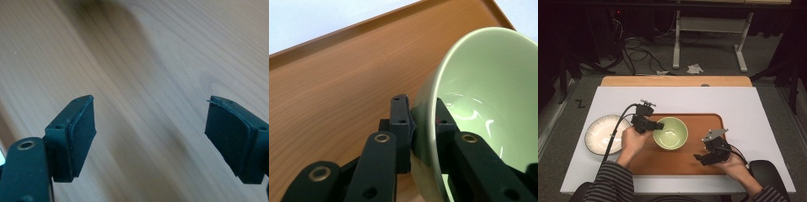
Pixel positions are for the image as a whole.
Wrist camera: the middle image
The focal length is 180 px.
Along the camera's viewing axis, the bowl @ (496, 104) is 6.0 in out.
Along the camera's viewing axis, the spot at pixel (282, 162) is 5.5 in out.
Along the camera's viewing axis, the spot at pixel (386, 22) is 8.3 in out.
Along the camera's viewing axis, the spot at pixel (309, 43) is 6.5 in out.
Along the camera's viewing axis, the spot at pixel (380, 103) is 7.2 in out.
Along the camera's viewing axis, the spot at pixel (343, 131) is 6.4 in out.
